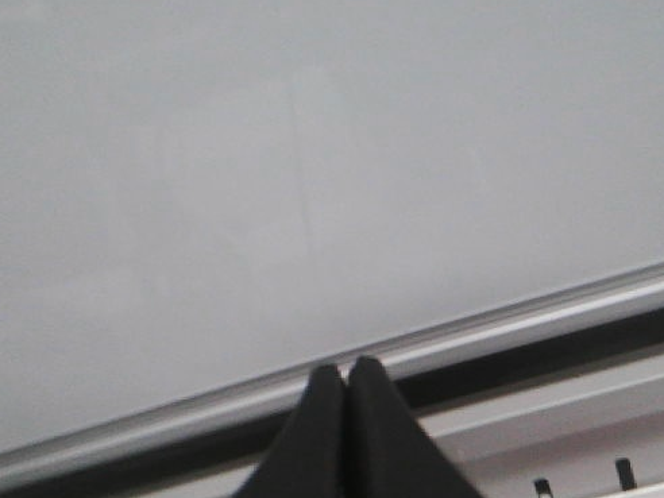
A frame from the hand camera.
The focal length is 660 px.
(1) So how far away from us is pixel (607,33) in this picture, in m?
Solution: 0.223 m
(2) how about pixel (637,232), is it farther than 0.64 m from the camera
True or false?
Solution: false
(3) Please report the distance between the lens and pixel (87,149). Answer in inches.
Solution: 9.8 in
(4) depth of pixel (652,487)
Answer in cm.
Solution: 33.1 cm
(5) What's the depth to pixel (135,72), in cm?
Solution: 23.5 cm
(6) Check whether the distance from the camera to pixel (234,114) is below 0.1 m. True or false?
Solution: false
